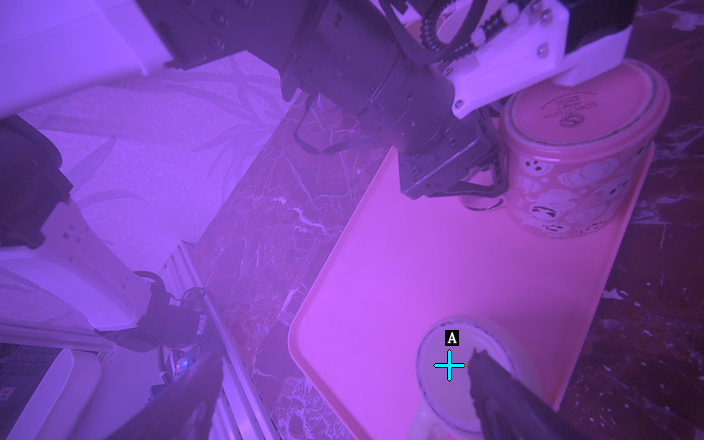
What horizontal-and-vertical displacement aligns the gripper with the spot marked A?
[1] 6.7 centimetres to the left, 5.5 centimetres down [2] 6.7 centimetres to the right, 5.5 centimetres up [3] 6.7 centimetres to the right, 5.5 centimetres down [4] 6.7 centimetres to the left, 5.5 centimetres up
[3] 6.7 centimetres to the right, 5.5 centimetres down

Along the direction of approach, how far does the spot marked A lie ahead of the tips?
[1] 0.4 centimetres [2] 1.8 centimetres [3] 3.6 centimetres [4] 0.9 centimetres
[3] 3.6 centimetres

